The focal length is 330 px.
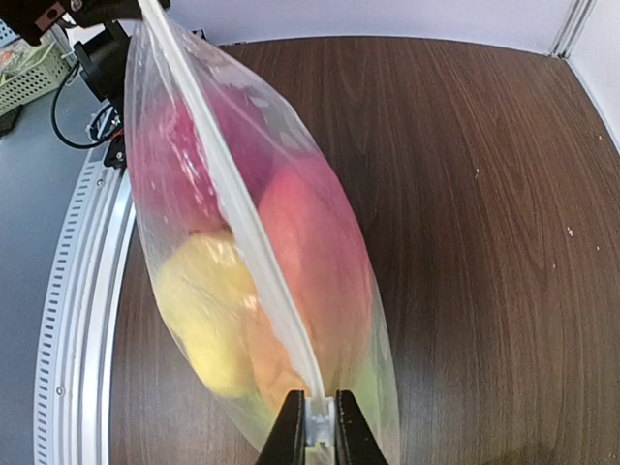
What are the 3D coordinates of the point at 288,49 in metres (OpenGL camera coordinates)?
(-0.042, 0.287, -0.468)

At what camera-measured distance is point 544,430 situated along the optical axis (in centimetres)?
23.1

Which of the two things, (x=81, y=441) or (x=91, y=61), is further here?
(x=91, y=61)

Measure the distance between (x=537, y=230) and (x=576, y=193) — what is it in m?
0.101

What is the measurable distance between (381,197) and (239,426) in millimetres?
270

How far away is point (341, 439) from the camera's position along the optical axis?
0.066 meters

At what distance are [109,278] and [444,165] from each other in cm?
41.2

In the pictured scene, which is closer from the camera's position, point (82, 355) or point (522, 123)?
point (82, 355)

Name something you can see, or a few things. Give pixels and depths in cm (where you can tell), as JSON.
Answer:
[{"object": "white zip slider", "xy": [317, 428], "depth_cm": 7.8}, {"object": "strip", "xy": [232, 213]}]

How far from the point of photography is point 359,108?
402 mm

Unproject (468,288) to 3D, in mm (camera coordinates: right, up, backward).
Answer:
(153, -57, -300)

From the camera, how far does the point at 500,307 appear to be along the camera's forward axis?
28.9cm

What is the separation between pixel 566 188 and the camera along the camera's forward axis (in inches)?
13.25

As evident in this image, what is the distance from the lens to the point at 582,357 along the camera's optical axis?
0.834ft

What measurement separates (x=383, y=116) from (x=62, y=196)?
0.469 meters

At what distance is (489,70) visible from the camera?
428mm

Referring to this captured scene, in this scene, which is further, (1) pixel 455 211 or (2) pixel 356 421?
(1) pixel 455 211

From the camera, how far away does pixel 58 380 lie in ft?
0.913
